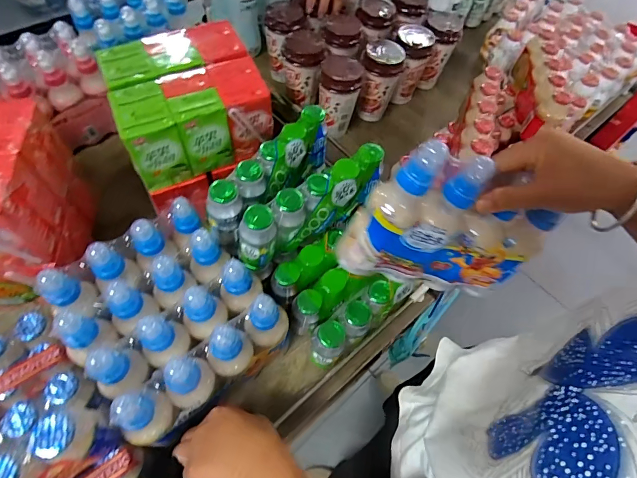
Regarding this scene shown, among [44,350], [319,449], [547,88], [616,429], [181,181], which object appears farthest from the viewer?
[319,449]

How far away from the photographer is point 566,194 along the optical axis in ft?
1.056

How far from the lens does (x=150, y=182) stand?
515 mm

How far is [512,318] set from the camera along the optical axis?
113.4cm

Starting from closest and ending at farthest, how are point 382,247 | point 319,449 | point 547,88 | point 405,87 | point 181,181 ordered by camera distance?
point 382,247 → point 181,181 → point 547,88 → point 405,87 → point 319,449

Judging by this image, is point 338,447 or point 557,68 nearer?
point 557,68

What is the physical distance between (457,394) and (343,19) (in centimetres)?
68.0

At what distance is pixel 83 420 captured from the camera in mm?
336

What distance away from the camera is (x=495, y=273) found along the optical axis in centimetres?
42.2

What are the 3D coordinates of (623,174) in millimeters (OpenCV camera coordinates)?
(248, -52, 307)

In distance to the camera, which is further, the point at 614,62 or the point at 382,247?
the point at 614,62

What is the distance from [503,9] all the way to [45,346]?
1277 millimetres

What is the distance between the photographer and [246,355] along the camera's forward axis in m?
0.429

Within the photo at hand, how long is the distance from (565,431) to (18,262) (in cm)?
54.9

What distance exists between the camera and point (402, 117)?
80.6 centimetres

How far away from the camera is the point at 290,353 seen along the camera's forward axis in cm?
53.6

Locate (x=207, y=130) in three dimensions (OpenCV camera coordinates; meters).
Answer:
(-0.144, -0.141, 0.491)

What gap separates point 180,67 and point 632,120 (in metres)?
1.206

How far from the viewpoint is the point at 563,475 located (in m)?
0.206

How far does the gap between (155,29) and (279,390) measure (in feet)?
2.240

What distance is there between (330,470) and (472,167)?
1.191 m

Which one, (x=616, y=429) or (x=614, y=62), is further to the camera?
(x=614, y=62)

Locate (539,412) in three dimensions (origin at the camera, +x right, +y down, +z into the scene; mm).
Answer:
(149, 117, 255)
